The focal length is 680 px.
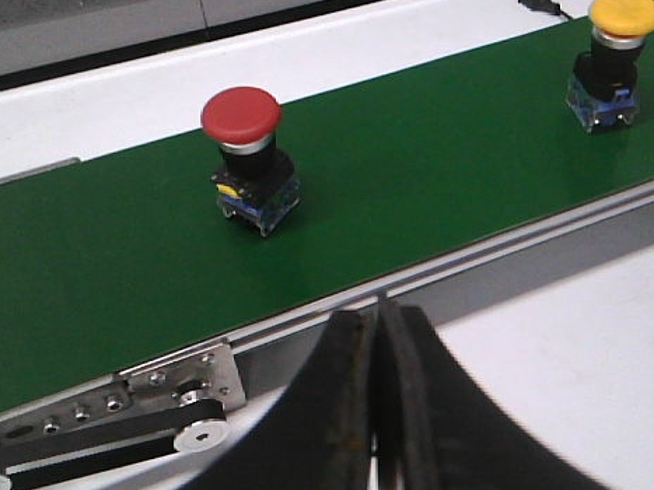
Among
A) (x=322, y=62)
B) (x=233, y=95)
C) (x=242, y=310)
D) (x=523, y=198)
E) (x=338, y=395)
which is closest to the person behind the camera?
(x=338, y=395)

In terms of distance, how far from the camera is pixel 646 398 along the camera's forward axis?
0.374m

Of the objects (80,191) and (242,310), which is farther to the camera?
(80,191)

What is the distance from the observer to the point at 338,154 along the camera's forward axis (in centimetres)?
40.9

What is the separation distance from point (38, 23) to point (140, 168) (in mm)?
217

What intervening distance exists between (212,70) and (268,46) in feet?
0.175

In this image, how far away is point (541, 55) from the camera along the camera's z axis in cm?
44.8

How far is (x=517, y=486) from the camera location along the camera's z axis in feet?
0.219

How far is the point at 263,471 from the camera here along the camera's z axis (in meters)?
0.071

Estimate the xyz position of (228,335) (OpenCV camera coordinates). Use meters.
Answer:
(-0.048, 0.044, 0.344)

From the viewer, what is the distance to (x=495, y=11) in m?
0.596

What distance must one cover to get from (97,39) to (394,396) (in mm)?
550

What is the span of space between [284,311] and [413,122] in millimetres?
151

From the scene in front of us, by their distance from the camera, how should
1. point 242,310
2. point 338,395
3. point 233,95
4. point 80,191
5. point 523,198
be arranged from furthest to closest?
point 80,191, point 523,198, point 242,310, point 233,95, point 338,395

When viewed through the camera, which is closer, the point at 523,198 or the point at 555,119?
the point at 523,198

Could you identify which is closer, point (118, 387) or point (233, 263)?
point (118, 387)

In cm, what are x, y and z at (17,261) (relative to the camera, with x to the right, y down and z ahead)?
(-16.4, 0.8, 38.1)

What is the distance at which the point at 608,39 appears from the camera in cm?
34.9

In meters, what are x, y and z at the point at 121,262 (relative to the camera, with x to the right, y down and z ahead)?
(-0.108, 0.009, 0.375)

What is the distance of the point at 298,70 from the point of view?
0.566 metres

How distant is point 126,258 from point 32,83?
0.290m

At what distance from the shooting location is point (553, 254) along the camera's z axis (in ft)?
1.425

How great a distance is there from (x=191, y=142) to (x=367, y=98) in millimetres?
114
